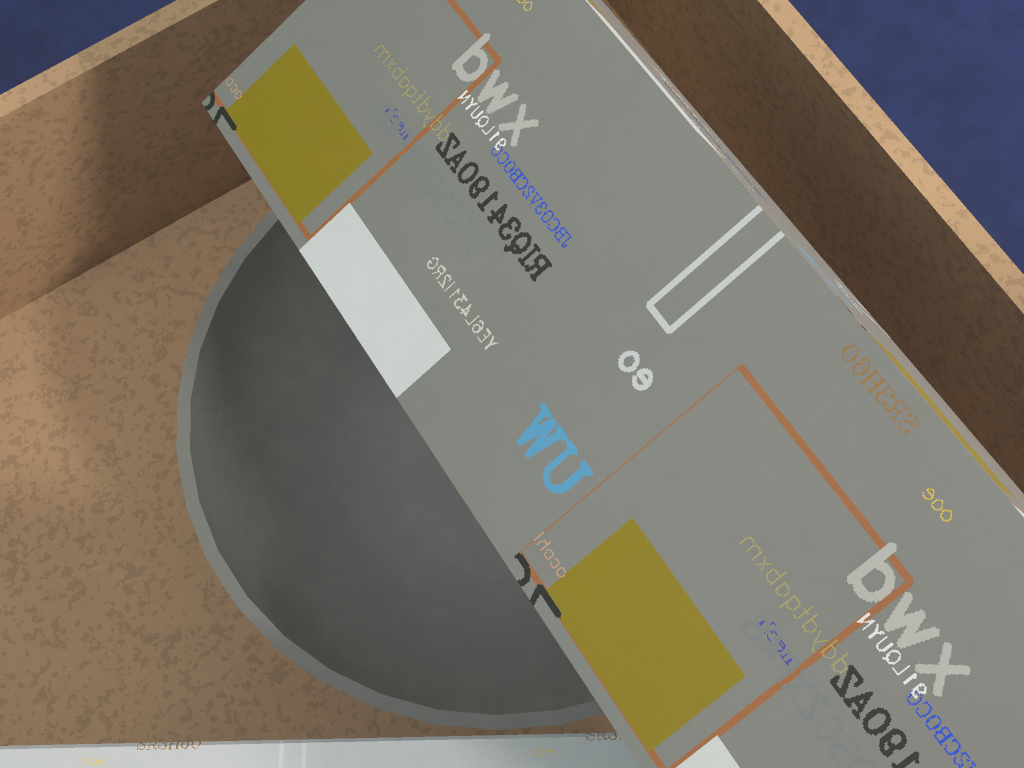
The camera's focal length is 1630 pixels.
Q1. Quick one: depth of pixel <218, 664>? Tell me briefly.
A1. About 386 millimetres from the camera.

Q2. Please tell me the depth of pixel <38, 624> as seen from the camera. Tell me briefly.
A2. It's about 393 millimetres away.

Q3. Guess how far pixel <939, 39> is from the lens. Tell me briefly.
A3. Pixel <939, 39> sits about 443 millimetres away.

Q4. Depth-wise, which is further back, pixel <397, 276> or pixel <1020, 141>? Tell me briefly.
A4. Pixel <1020, 141>, I'd say.

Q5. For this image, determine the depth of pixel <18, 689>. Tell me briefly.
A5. Roughly 388 millimetres.

